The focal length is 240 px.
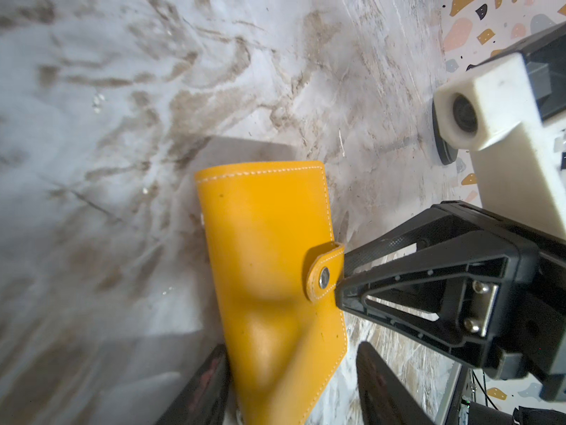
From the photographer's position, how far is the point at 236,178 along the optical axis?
3.25 inches

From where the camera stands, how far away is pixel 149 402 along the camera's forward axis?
77mm

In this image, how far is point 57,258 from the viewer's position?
67 mm

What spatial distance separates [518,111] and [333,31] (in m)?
0.138

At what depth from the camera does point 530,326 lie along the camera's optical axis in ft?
0.338

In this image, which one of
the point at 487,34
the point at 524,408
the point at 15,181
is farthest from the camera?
the point at 487,34

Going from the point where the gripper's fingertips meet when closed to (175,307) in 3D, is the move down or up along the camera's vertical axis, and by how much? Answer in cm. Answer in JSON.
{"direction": "up", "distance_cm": 2.3}

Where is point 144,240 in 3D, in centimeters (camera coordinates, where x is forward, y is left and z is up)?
(8.2, 4.6, -0.9)

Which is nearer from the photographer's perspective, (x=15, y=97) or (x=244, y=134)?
(x=15, y=97)

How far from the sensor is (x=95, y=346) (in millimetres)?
70

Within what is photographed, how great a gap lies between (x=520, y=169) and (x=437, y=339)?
86mm

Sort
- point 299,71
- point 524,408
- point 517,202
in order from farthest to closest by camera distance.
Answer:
point 524,408 > point 299,71 > point 517,202

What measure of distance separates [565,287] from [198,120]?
162mm

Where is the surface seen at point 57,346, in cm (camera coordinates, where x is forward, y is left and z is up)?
(6.5, 6.0, -3.3)

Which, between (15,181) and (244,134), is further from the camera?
(244,134)

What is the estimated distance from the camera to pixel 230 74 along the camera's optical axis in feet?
0.375

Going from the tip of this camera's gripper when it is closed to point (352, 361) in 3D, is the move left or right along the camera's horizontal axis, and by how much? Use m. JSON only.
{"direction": "right", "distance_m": 0.046}

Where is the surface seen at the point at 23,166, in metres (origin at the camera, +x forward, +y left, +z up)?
(0.065, 0.067, 0.011)

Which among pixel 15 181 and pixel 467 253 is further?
pixel 467 253

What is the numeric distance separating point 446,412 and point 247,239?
1.335ft

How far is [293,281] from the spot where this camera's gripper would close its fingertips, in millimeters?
29

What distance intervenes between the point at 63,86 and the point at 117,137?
17 millimetres

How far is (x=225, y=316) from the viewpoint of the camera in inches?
3.34

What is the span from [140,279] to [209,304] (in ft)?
0.088

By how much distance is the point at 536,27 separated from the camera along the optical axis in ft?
1.559

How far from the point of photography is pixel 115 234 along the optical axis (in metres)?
0.077

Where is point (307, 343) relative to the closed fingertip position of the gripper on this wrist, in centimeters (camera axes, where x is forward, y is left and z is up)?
(1.2, -0.8, 0.1)
